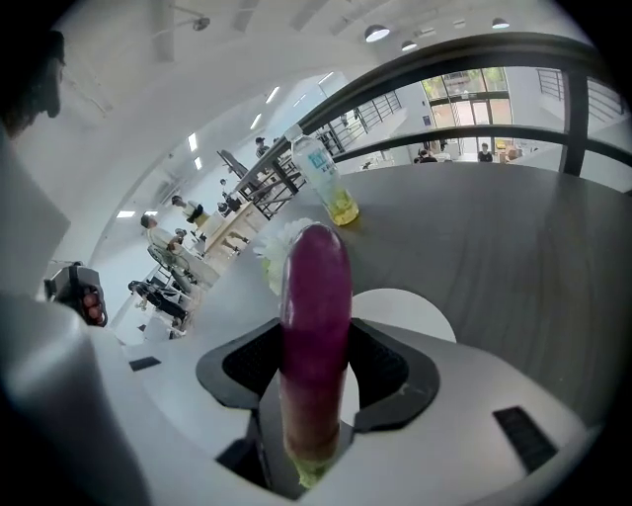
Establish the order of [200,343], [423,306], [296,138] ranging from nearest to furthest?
[423,306], [296,138], [200,343]

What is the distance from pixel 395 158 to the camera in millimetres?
5492

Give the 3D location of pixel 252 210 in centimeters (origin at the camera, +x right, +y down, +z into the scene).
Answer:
(-78.8, -47.0, 176.0)

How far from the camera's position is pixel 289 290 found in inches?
3.23

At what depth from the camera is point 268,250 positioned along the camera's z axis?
0.841ft

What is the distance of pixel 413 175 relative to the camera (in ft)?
1.00

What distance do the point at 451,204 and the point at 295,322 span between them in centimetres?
29.8

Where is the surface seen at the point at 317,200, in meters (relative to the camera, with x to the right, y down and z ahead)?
(0.007, -0.170, 0.511)

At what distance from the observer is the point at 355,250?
0.866ft

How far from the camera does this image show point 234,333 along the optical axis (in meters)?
0.30

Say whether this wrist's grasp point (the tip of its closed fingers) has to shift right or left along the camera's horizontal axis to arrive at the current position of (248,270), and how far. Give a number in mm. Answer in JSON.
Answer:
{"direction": "left", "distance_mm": 212}

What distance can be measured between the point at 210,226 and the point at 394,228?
2.60 m

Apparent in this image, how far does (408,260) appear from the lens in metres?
0.19

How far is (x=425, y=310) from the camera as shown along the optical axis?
0.14 meters

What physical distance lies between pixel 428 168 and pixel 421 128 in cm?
789.2

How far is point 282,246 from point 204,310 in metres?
0.48

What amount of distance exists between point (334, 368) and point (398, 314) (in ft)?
0.38

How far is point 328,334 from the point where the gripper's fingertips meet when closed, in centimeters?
3.5

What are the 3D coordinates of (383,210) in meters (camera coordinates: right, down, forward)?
(0.141, -0.080, 0.290)

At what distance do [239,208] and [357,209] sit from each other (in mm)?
2202

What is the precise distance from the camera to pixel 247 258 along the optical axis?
0.53 metres

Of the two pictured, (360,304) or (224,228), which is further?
(224,228)

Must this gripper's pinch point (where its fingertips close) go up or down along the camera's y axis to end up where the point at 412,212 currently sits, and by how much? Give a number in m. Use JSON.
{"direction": "up", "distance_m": 0.118}

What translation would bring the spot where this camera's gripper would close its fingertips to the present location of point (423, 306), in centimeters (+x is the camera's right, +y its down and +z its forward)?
(12.7, 1.2, 3.3)

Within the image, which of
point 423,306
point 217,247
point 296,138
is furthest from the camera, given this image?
point 217,247

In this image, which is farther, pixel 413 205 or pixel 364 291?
pixel 413 205
